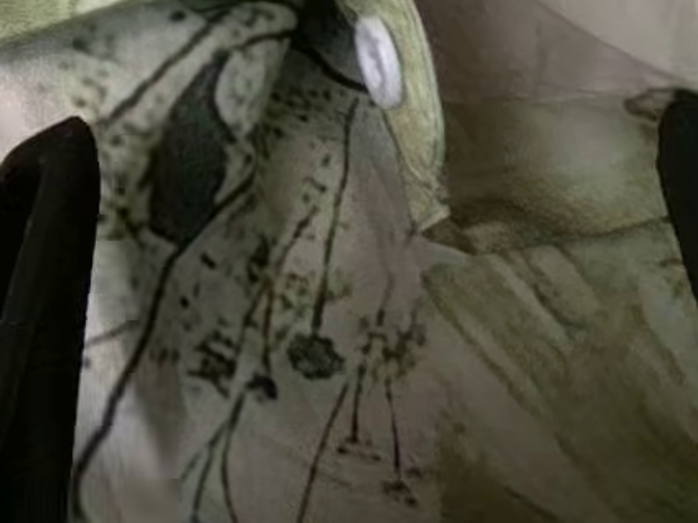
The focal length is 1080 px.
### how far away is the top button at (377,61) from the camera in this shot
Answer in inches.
5.4 inches.

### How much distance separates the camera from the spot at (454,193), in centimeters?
17.6 centimeters.

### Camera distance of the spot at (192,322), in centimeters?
14.9 centimeters.

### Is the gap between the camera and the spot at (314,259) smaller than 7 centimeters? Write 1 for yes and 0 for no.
0

